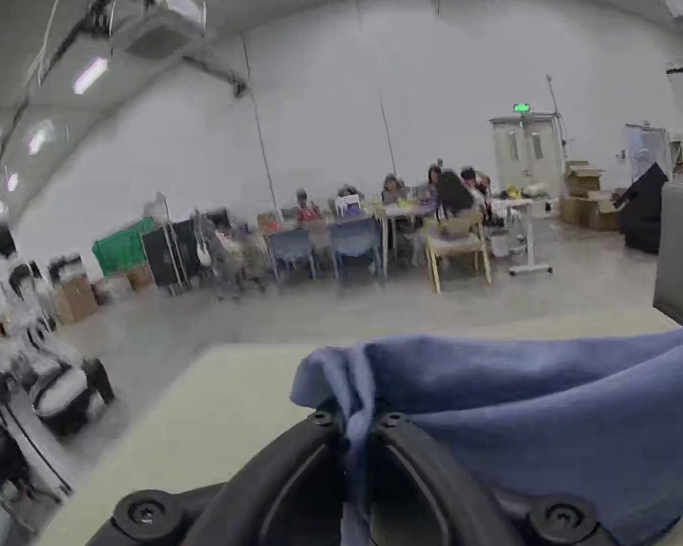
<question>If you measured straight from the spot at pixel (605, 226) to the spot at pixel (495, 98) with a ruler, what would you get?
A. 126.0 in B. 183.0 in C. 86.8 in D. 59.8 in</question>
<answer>A. 126.0 in</answer>
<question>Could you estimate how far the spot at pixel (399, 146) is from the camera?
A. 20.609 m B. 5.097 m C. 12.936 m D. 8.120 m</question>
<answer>B. 5.097 m</answer>
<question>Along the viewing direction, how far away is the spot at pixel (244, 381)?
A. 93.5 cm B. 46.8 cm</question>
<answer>A. 93.5 cm</answer>
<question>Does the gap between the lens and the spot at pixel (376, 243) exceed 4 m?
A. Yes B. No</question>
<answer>B. No</answer>
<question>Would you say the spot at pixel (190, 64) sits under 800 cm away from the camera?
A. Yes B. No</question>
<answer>A. Yes</answer>
